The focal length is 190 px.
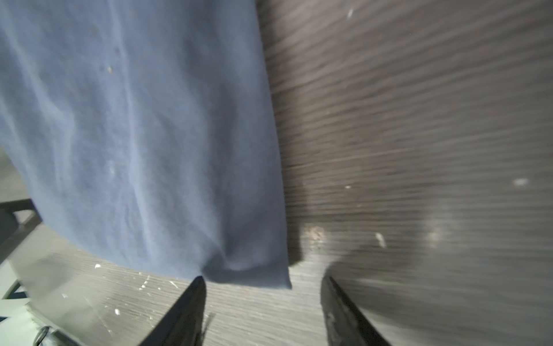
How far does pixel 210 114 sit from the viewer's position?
69 mm

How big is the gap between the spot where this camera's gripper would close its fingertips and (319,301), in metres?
0.032

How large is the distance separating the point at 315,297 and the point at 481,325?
0.207ft

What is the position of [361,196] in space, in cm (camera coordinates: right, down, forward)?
(3.7, 0.9, 7.7)

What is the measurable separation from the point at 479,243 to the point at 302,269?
6.9cm

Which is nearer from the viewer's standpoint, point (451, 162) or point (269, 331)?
point (451, 162)

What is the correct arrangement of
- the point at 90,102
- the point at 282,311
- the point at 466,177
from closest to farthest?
the point at 466,177
the point at 90,102
the point at 282,311

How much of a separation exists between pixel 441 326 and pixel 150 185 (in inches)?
5.16

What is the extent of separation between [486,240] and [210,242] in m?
0.107

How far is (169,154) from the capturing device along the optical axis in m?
0.076

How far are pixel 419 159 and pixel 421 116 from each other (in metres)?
0.013

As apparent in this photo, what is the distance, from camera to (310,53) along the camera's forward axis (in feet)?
0.225

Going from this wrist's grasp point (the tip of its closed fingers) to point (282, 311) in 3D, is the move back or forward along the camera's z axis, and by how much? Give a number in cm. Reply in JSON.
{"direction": "forward", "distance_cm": 2.3}

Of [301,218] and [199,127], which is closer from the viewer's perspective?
[199,127]

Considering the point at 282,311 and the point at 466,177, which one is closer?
the point at 466,177

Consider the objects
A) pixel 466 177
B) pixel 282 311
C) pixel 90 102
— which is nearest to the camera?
pixel 466 177

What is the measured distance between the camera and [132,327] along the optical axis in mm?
245

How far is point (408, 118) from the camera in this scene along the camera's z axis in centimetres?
6.3

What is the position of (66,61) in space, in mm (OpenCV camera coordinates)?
(-83, -44, 80)

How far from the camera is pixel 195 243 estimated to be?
0.100 meters

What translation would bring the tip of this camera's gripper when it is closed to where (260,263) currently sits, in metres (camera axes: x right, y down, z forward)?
(-0.003, -0.008, 0.005)

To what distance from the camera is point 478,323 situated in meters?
0.071

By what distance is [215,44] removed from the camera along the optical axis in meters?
0.064

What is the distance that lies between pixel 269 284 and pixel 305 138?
74 mm

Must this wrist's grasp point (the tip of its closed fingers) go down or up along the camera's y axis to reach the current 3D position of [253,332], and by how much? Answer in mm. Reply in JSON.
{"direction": "down", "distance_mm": 55}

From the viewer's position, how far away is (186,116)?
0.069 m

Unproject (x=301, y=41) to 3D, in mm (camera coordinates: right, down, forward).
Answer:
(12, -44, 68)
